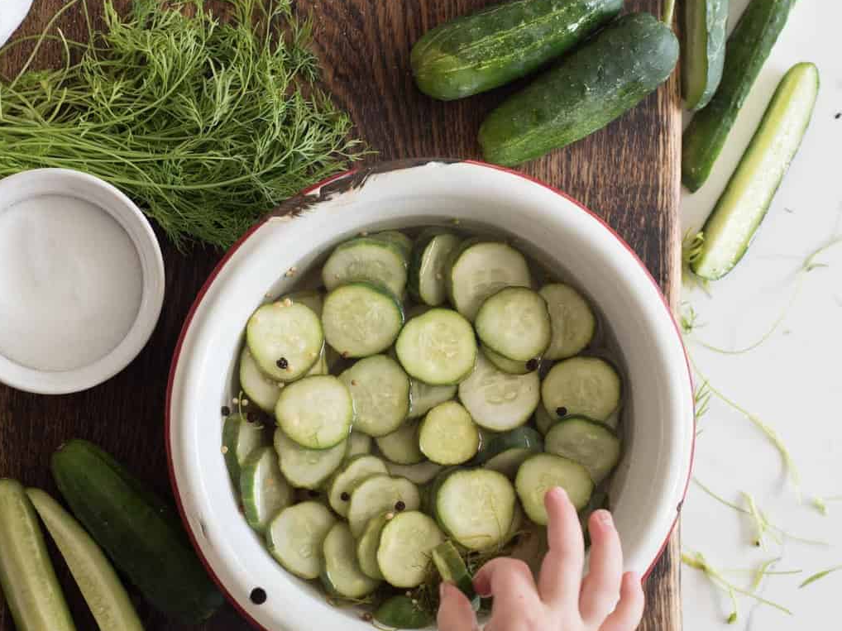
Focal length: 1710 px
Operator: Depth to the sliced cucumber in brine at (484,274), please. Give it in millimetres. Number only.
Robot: 744
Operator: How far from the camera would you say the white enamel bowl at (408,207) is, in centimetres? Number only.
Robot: 72.6
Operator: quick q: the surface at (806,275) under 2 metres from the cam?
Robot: Yes.
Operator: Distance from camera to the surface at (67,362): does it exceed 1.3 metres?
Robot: No.
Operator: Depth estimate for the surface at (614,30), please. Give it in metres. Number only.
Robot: 0.770
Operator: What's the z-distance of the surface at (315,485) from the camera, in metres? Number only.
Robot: 0.747
